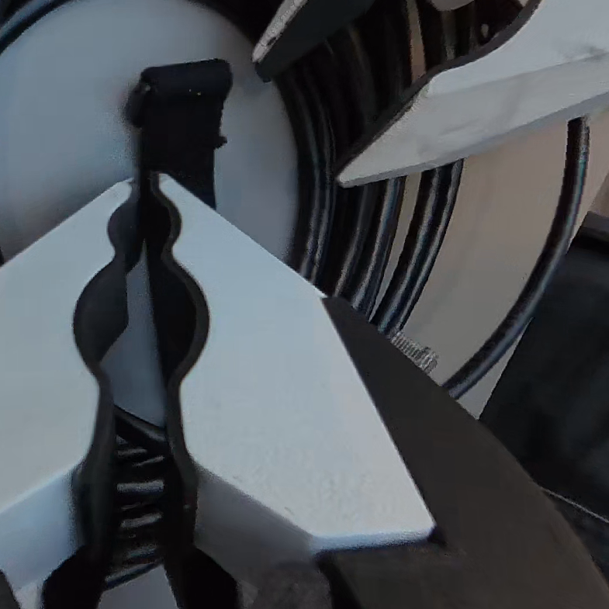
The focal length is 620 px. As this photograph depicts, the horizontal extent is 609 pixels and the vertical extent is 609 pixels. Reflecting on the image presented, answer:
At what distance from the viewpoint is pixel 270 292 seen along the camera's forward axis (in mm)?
99

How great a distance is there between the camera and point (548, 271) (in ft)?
0.713

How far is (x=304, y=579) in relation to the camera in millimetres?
65

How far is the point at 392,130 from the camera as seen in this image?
0.130 meters

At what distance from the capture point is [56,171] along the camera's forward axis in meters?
0.130
